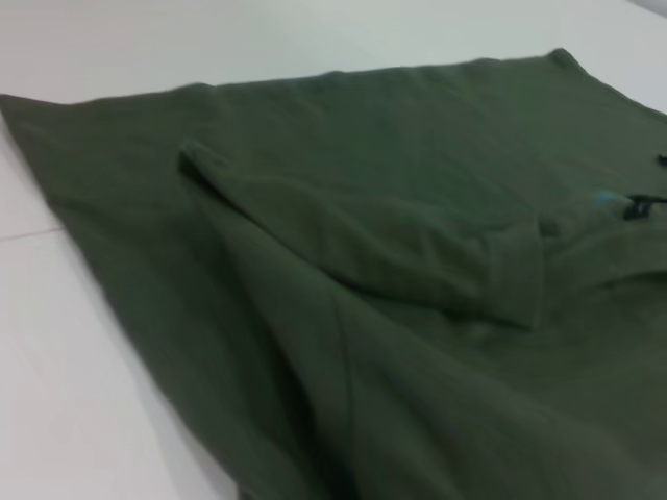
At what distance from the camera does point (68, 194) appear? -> Depth: 34.1 centimetres.
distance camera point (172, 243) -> Roughly 32.0 centimetres from the viewpoint.
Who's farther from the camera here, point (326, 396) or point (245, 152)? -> Point (245, 152) lies farther out.
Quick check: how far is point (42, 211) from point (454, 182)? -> 24.7 centimetres
